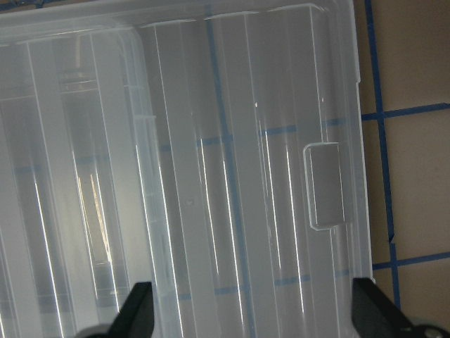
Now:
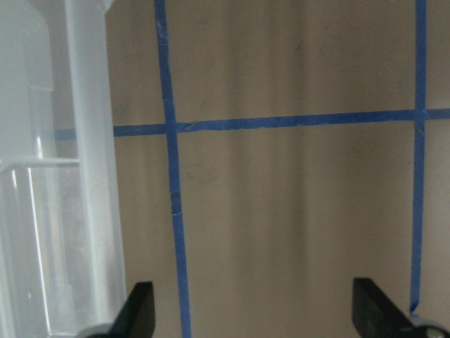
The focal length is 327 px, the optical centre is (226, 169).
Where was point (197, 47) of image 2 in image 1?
[241, 87]
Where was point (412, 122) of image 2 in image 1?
[376, 121]
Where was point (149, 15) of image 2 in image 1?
[210, 70]
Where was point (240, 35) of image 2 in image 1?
[266, 77]
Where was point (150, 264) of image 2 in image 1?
[220, 226]
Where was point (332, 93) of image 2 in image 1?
[325, 107]
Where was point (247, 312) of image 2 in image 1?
[284, 252]
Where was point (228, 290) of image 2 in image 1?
[271, 238]
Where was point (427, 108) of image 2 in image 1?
[384, 110]
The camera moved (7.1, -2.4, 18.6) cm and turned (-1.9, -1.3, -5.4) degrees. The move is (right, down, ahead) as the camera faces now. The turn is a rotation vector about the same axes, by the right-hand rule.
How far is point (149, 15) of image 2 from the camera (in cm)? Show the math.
Match in image 1: (210, 70)
Lens distortion: small
With the camera's turn undone = (210, 70) rotated by (1.9, 1.3, 5.4) degrees = (227, 57)
Disparity in x = 227 − 149 = 78 px
Pixels from centre = 227 − 226 = 1 px
Depth = (focal length × move right − pixels from centre × move ahead) / disparity = (327 × 7.1 − 1 × 18.6) / 78 = (2321.7 − 18.6) / 78 = 2303.1 / 78 = 29.5 cm
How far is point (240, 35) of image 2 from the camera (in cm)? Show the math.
Match in image 1: (266, 77)
Lens distortion: small
With the camera's turn undone = (266, 77) rotated by (1.9, 1.3, 5.4) degrees = (283, 69)
Disparity in x = 283 − 240 = 43 px
Pixels from centre = 283 − 226 = 57 px
Depth = (focal length × move right − pixels from centre × move ahead) / disparity = (327 × 7.1 − 57 × 18.6) / 43 = (2321.7 − 1060.2) / 43 = 1261.5 / 43 = 29.3 cm
